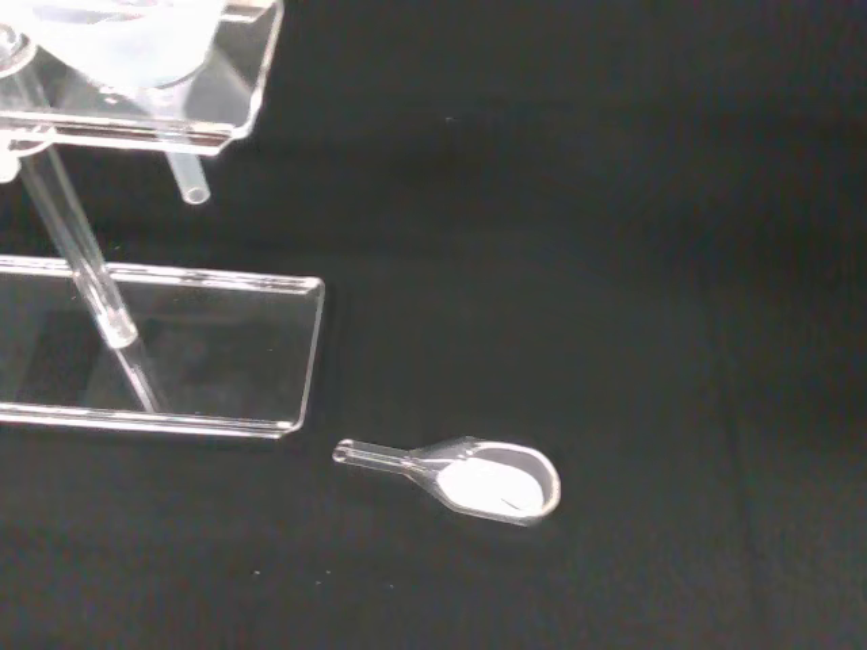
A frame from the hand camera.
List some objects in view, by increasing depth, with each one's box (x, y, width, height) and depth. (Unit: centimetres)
- white plastic funnel: [3, 0, 223, 88]; 25.0 cm
- clear glass weighing scoop: [333, 437, 228, 88]; 39.3 cm
- white powder: [436, 458, 109, 59]; 39.3 cm
- clear acrylic stand: [0, 0, 324, 439]; 43.3 cm

